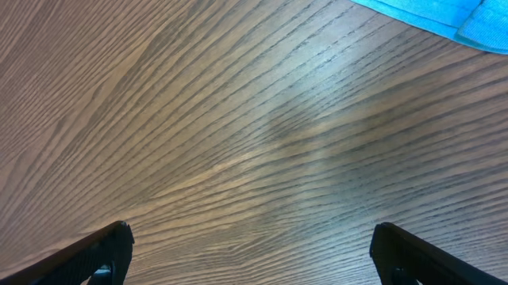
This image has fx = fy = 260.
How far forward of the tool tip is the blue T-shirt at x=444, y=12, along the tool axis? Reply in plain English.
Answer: The along-axis distance from the fingertips to the blue T-shirt at x=444, y=12 works out to 8.8cm.
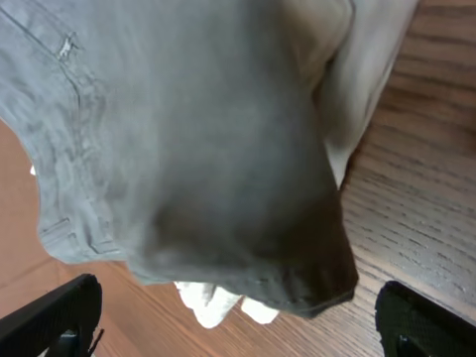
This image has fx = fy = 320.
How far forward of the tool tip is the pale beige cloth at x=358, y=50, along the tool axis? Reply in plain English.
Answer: The along-axis distance from the fingertips to the pale beige cloth works out to 6.0cm.
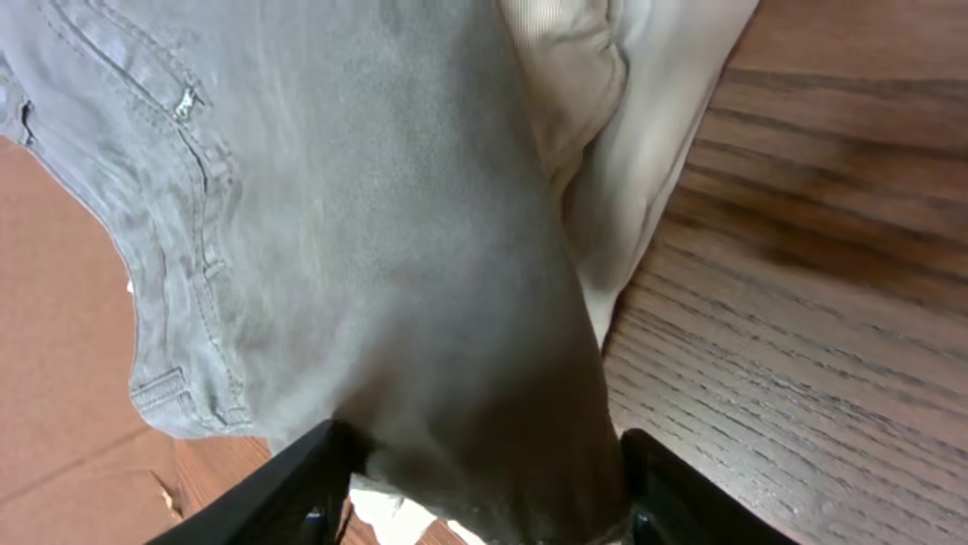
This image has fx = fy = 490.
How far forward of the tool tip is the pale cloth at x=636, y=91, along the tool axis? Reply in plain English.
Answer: The along-axis distance from the fingertips to the pale cloth at x=636, y=91 works out to 5.2cm.
